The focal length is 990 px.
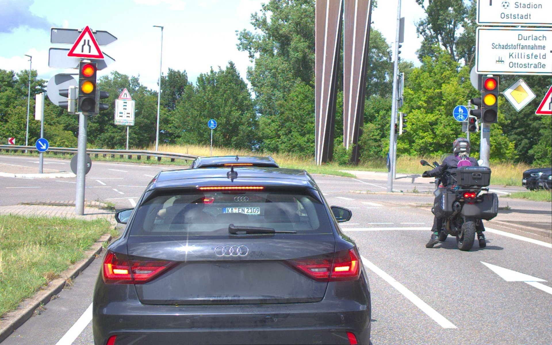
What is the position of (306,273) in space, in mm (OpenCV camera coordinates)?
(185, 602, 5728)

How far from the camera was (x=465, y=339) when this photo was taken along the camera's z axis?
8.10 metres

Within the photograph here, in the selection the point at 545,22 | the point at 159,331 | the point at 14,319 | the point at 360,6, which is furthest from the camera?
the point at 360,6

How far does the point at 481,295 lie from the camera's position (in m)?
10.6

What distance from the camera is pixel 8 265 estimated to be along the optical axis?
11.2 meters

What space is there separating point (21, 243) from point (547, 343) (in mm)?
8536

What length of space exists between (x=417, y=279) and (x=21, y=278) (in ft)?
15.0

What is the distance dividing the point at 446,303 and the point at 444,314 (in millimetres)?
677

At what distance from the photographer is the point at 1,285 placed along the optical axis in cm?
991

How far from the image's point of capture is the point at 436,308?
9.67 meters

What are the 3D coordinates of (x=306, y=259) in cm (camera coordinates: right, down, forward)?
(19, 53, 581)

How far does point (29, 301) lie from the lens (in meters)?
9.41

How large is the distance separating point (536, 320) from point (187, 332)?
456cm

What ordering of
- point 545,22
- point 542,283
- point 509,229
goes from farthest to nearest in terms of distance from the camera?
point 545,22 > point 509,229 > point 542,283

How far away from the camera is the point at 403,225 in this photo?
19.8m

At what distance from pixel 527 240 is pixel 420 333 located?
29.5 feet

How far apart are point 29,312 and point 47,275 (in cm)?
180

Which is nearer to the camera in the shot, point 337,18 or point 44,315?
point 44,315

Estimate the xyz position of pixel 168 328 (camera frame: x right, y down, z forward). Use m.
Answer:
(-0.60, 0.91, 5.66)

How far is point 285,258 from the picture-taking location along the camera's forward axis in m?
5.81

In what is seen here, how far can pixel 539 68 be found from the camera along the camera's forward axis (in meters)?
23.3

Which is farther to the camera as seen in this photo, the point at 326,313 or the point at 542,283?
the point at 542,283

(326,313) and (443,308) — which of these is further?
(443,308)
